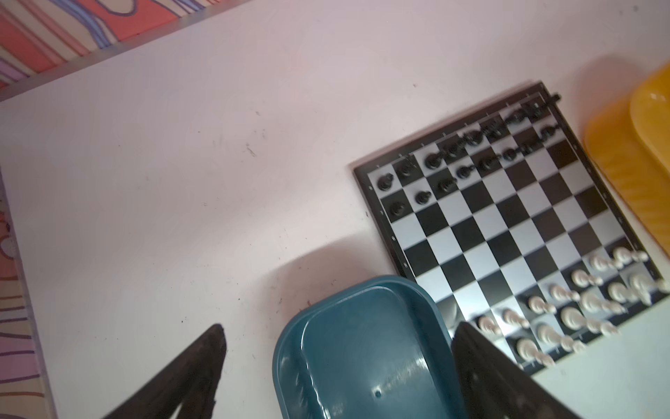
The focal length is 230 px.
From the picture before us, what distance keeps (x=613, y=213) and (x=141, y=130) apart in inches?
24.37

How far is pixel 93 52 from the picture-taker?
0.35m

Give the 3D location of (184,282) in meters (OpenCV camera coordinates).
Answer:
(-0.188, 0.087, 0.289)

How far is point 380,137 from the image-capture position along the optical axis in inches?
12.52

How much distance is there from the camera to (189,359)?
77mm

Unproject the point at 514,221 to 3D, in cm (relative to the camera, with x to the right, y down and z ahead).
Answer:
(21.7, 1.6, 28.4)

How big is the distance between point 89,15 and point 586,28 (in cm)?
70.9

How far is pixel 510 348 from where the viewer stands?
0.859ft

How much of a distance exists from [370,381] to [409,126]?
300mm

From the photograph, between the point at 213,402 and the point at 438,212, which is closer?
the point at 213,402

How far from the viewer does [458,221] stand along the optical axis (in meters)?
0.28

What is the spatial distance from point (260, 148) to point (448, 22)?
12.91 inches

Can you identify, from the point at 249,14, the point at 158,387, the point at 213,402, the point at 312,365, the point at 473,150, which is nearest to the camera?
the point at 158,387

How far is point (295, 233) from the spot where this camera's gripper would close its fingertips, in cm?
21.1

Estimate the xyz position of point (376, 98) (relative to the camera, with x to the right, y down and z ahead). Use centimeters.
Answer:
(5.7, -14.2, 32.7)

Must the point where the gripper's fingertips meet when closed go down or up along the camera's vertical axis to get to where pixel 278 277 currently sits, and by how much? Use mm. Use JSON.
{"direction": "down", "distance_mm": 30}

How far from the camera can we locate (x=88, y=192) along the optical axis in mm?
308

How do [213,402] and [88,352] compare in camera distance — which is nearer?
[213,402]

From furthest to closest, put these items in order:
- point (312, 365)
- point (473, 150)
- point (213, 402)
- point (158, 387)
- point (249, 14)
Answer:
point (249, 14), point (473, 150), point (312, 365), point (213, 402), point (158, 387)

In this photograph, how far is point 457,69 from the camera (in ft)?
1.10

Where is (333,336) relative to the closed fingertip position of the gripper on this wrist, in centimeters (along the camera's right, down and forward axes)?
(-0.2, 9.0, 18.0)

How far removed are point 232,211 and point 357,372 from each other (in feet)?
0.77

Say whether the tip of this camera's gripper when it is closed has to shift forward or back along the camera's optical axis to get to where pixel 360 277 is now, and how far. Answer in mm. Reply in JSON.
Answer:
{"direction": "forward", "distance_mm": 194}

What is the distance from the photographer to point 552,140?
302 mm

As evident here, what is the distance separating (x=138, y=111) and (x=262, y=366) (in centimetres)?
35.7

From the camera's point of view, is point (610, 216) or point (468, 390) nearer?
point (468, 390)

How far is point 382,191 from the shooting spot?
0.29 m
